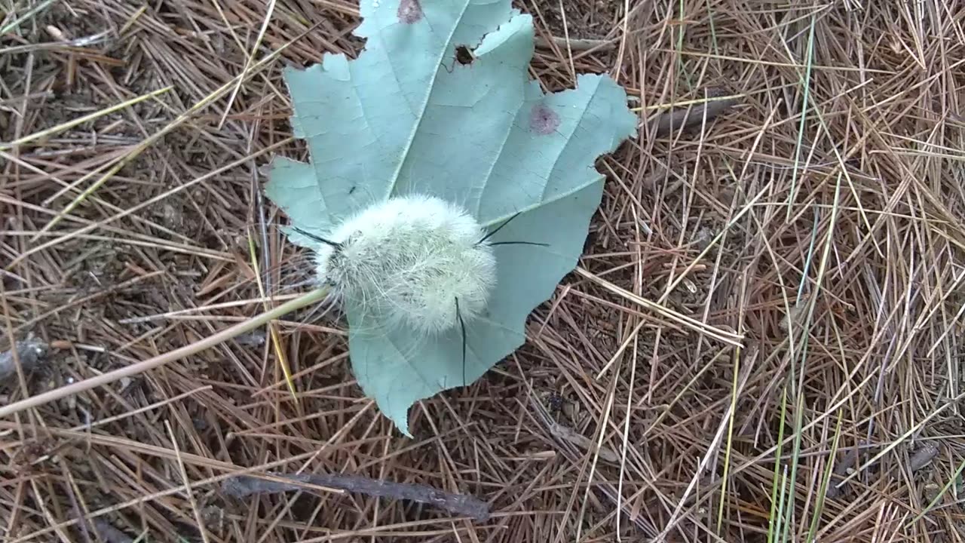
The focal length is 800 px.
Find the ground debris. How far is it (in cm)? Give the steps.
Pixel: (360, 487)
Edges: (225, 481), (488, 504)
Size in the image = sqrt((488 - 225)^2 + (504 - 481)^2) = 264 px
Actual size ≈ 6.1 cm
Depth = focal length * actual size / size in the image = 800 * 6.1 / 264 = 18.5 cm
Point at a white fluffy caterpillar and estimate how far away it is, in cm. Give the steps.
Pixel: (411, 264)
Edges: (317, 253), (494, 274)
Size in the image = sqrt((494 - 317)^2 + (274 - 253)^2) = 178 px
Actual size ≈ 4.0 cm
Depth = focal length * actual size / size in the image = 800 * 4.0 / 178 = 18.0 cm
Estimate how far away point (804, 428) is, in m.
0.205
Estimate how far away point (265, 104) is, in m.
0.190
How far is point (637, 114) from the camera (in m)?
0.204
